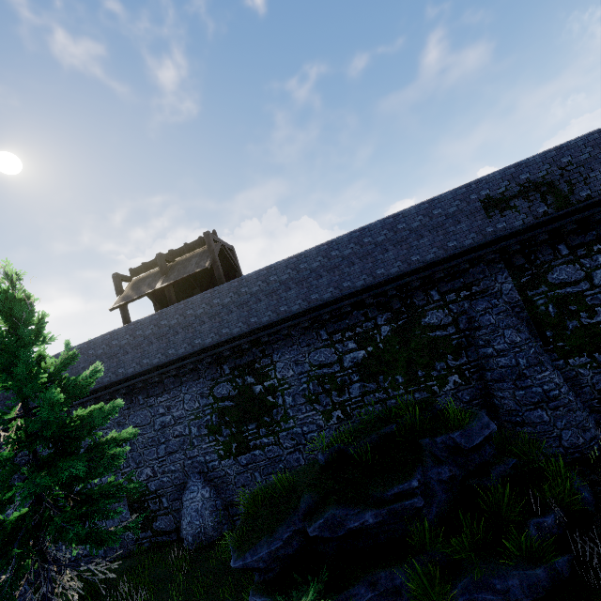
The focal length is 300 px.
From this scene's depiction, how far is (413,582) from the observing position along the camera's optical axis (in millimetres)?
5961

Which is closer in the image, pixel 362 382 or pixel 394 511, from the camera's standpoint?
pixel 394 511

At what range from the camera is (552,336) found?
11477 millimetres

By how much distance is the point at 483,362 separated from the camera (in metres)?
11.6

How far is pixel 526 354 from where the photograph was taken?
10633 mm

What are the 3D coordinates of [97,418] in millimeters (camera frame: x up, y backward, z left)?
(-3027, -7719, 5222)

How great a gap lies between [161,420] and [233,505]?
530cm

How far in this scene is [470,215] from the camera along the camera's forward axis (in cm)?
1211

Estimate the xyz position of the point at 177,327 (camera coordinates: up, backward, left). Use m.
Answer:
(-1.31, -14.70, 6.04)

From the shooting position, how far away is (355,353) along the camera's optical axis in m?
13.1

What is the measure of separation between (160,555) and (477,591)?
1255cm

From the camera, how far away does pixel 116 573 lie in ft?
40.0

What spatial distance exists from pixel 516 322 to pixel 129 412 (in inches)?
712

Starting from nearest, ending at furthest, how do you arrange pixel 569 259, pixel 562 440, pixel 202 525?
pixel 562 440
pixel 569 259
pixel 202 525

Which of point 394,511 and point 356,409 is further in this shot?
point 356,409

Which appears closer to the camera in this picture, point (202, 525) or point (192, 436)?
point (202, 525)

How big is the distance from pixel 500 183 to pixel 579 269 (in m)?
4.41

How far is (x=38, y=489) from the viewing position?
589 cm

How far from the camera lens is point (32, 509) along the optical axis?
7.14 meters

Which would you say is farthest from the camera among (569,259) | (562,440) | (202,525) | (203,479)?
(203,479)

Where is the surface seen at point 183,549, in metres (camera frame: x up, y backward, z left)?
(-10.62, -12.80, 4.98)

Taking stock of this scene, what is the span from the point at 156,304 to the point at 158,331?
5.05 meters

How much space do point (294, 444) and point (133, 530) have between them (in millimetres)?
6549
